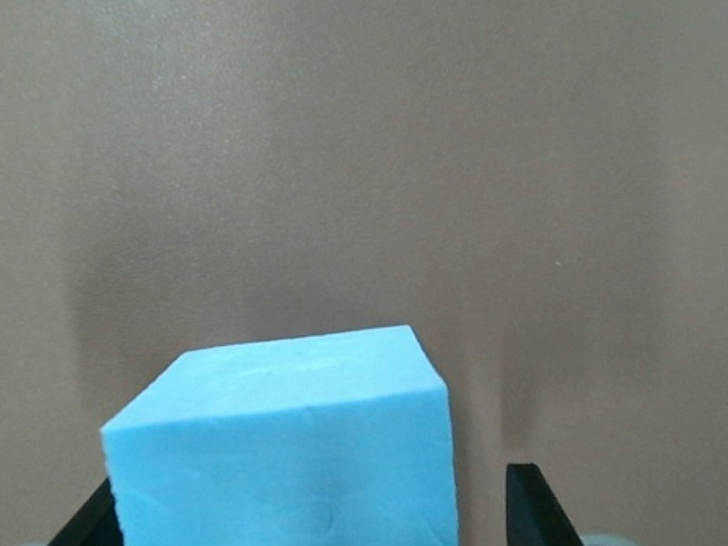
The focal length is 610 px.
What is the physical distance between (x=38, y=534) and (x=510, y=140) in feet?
0.550

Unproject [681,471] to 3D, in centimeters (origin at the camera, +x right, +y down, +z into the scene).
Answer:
(9.2, 5.7, 17.5)

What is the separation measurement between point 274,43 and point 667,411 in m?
0.149

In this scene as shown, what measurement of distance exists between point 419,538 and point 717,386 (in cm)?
11.2

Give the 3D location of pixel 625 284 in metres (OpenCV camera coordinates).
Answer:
(0.073, 0.003, 0.168)

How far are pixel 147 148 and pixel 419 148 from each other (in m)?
0.072

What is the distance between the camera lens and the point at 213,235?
0.163 metres

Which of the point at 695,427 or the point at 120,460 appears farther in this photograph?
the point at 695,427

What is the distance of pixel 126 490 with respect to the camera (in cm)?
10.6

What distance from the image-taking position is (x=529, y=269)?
16.7 centimetres

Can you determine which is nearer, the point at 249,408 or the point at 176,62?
the point at 249,408

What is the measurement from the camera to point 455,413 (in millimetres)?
170

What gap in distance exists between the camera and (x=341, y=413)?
0.104m

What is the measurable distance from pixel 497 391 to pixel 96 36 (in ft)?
0.470

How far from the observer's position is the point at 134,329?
0.164 metres

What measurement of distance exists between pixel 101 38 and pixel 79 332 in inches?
3.07

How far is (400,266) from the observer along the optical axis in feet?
0.543

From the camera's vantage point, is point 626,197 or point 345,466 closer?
point 345,466

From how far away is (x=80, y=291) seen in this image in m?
0.163

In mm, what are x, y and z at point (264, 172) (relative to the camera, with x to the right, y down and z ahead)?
(-26, -27, 161)

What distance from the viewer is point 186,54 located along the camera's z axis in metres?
0.157
